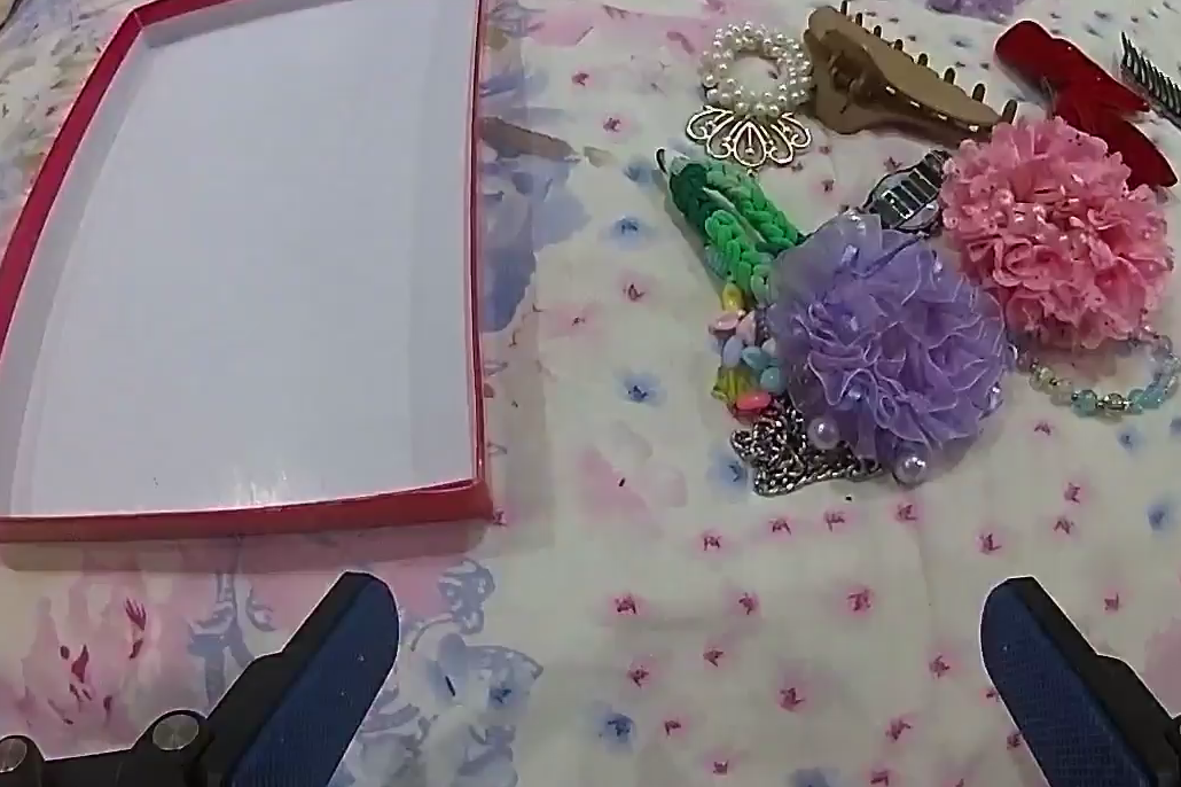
[request] From this photo, how wide is the purple frilly flower near 897,356? A rough figure will do.
[reply] Close to 8 cm.
[request] Say the depth of the purple frilly flower near 897,356. A rough figure will do.
[reply] I'd estimate 21 cm.
